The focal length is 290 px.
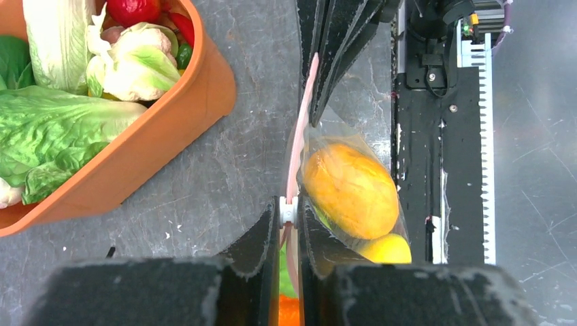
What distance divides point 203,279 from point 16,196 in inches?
18.25

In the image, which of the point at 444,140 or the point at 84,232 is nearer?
the point at 444,140

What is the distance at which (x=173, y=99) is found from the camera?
32.0 centimetres

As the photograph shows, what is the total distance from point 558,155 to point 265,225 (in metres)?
0.461

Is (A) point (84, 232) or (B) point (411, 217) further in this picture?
(A) point (84, 232)

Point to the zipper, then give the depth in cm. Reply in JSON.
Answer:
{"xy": [300, 136], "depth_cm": 16.1}

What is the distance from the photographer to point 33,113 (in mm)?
309

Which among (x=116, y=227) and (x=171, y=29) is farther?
(x=116, y=227)

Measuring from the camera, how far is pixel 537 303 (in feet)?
1.218

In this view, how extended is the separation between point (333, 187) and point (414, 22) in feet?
1.032

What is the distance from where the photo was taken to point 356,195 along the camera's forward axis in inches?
8.97

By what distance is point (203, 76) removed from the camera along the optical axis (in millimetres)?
345

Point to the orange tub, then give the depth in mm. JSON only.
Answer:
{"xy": [177, 130], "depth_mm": 391}

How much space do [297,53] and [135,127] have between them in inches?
10.82

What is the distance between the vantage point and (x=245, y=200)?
1.514ft

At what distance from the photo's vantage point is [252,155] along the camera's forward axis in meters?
0.468

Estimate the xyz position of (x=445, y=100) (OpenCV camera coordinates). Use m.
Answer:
(0.218, -0.092, 0.420)

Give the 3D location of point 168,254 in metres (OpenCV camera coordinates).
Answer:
(-0.203, 0.147, 0.475)

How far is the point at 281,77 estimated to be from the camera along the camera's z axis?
0.475 meters
